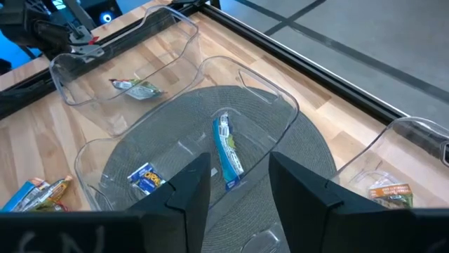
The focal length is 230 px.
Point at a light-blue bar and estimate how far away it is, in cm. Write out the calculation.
Location: (228, 150)
Edge pixels: (218, 153), (234, 148)
Apparent size = √((234 − 218)² + (153 − 148)²) = 17 px
Physical size ≈ 2.5 cm
Depth = focal length × physical size / apparent size = 230 × 2.5 / 17 = 33.8 cm
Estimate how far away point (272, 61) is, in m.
0.485
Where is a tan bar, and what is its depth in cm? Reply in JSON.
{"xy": [390, 191], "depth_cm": 28.7}
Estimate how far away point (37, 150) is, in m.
0.443
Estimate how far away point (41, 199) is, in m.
0.349
